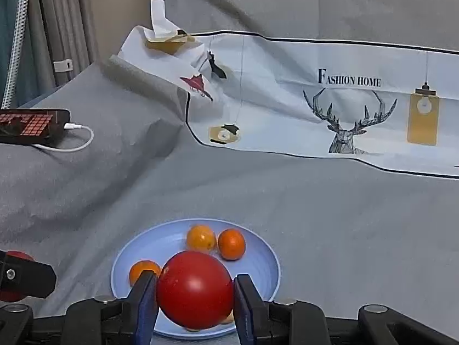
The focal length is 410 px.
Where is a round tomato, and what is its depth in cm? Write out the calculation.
Position in the image: (195, 297)
Endpoints: (195, 251), (195, 330)
Apparent span = 330 − 251 = 79 px
True span ≈ 2.6 cm
Depth = focal length × true span ÷ apparent span = 410 × 2.6 ÷ 79 = 13.5 cm
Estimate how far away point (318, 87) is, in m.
0.764
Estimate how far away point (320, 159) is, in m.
0.691
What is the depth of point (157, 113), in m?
0.652
